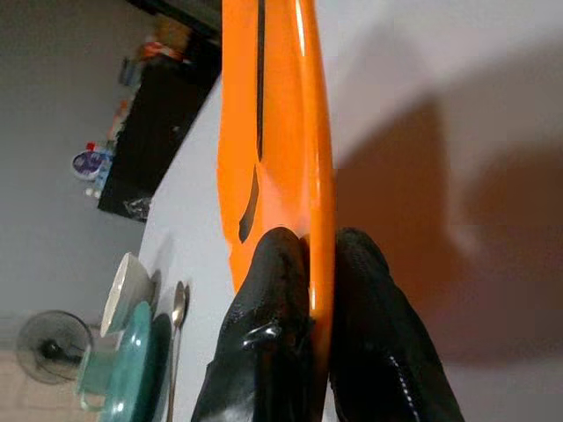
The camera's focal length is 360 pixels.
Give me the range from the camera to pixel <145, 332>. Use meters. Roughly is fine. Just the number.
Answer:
0.51
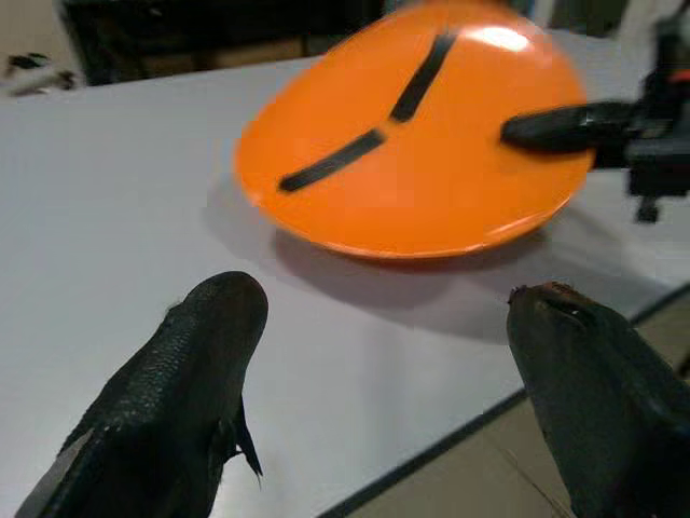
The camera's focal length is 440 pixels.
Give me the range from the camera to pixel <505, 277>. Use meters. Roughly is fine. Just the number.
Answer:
0.27
